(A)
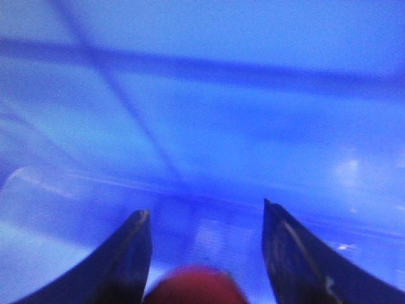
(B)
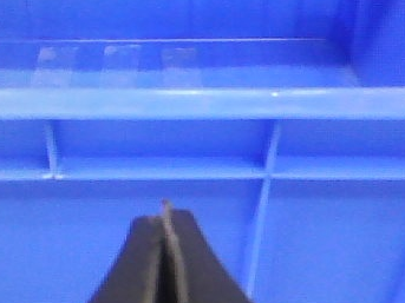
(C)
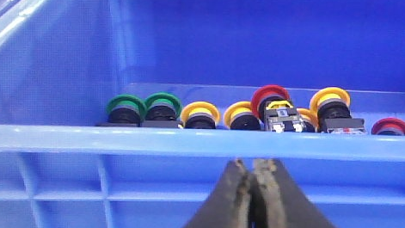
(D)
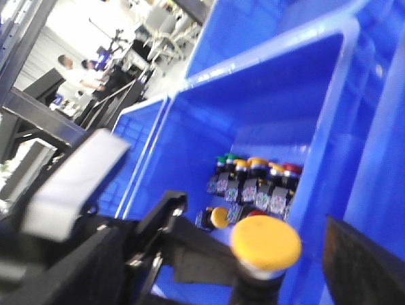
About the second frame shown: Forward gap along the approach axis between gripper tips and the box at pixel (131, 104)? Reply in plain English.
Approx. 5.8 centimeters.
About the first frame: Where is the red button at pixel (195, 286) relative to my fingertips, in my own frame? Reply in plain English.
0.4 centimeters left, 1.4 centimeters down and 1.3 centimeters back in the hand's frame.
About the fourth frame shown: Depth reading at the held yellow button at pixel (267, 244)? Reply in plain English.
I'd say 15.4 centimeters.
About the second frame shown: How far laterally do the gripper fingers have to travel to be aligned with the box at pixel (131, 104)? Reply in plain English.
That's 0.8 centimeters left.
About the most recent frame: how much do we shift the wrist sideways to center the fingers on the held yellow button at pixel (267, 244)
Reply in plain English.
Estimate: 2.2 centimeters right.
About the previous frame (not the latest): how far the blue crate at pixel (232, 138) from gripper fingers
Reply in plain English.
Around 5.1 centimeters, I'd say.
